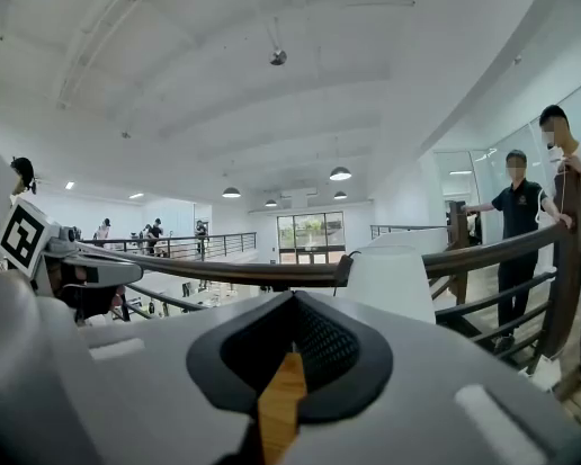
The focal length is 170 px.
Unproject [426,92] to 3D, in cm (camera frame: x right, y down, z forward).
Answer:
(172.1, -173.1, 134.5)

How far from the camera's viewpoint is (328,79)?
234.6cm

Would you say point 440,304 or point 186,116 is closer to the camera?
point 440,304

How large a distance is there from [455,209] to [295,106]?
11.578 feet

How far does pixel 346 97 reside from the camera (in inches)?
109.10

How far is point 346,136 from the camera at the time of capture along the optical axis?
4.069 metres

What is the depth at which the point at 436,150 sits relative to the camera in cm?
247.6

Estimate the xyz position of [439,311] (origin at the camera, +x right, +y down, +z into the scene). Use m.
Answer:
(0.553, 0.318, 0.493)

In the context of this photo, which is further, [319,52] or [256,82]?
[256,82]

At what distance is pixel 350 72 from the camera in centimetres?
214.1

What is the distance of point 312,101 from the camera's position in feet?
9.745

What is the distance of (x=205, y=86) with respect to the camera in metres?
2.386

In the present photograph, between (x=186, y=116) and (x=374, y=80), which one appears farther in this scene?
(x=186, y=116)

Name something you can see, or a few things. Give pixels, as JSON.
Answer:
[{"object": "shade", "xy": [392, 278]}]

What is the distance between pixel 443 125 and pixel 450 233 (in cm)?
136.0

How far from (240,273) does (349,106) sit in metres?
4.056

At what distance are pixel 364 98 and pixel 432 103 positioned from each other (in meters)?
1.943

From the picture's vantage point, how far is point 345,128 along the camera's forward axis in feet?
12.545
